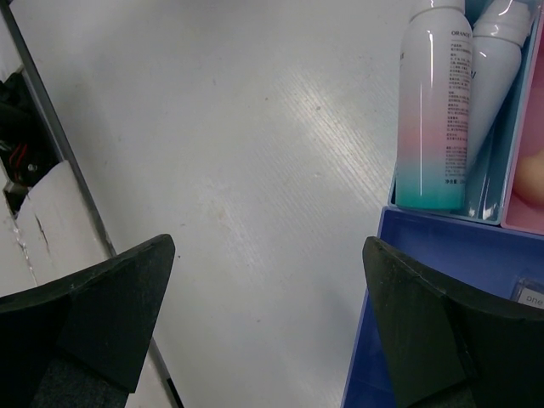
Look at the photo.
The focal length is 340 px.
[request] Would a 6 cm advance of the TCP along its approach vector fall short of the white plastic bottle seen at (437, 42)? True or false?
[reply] True.
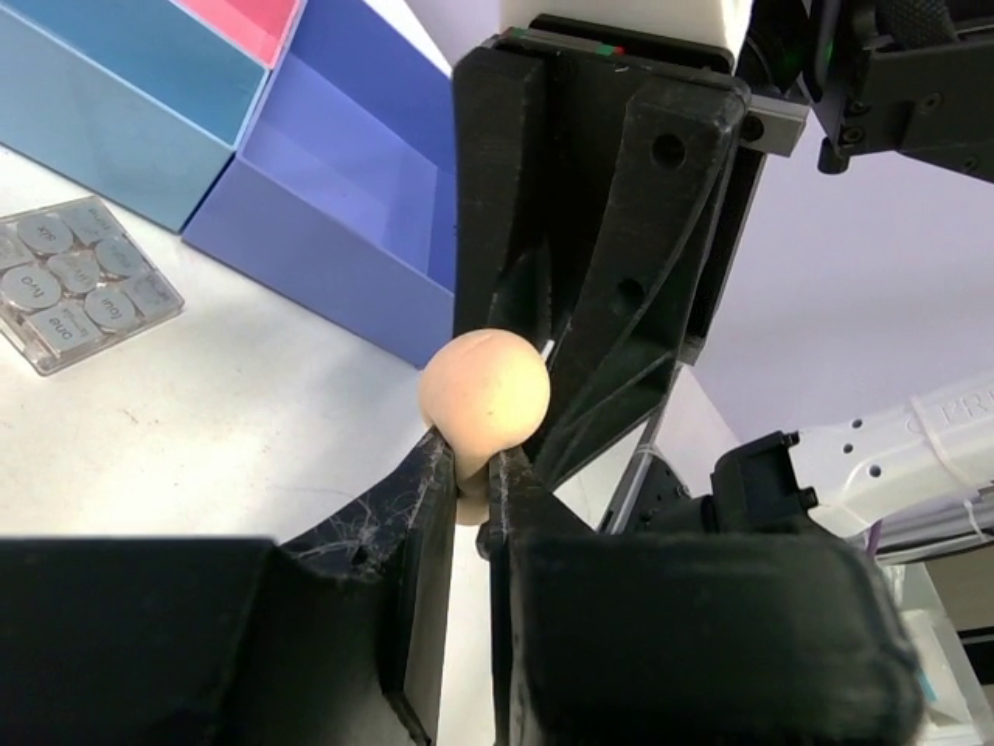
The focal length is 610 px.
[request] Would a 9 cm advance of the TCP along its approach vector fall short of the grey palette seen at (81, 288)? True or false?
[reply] True.
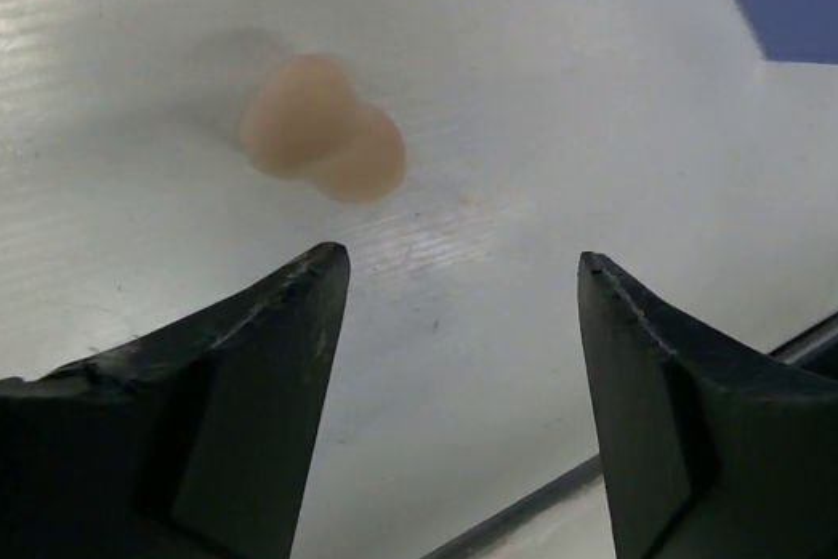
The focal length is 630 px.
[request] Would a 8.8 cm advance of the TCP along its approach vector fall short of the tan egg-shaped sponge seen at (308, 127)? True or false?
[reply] False.
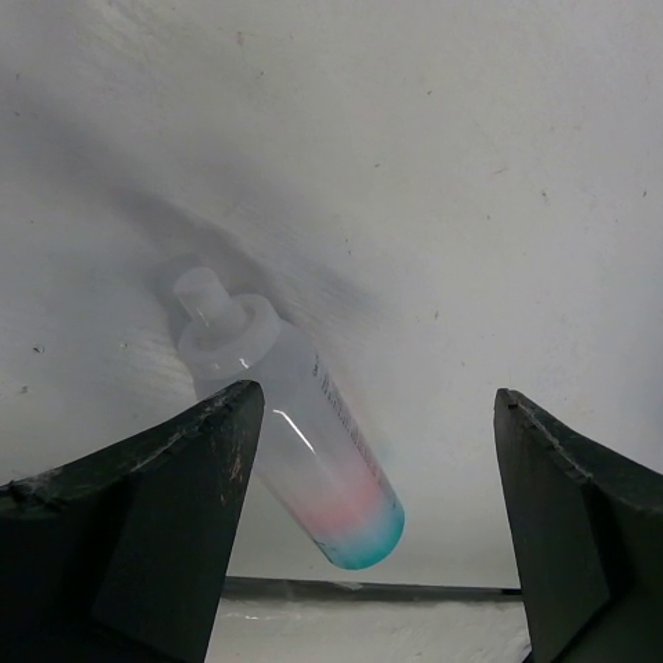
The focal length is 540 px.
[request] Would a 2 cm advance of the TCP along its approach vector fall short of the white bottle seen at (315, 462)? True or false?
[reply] False.
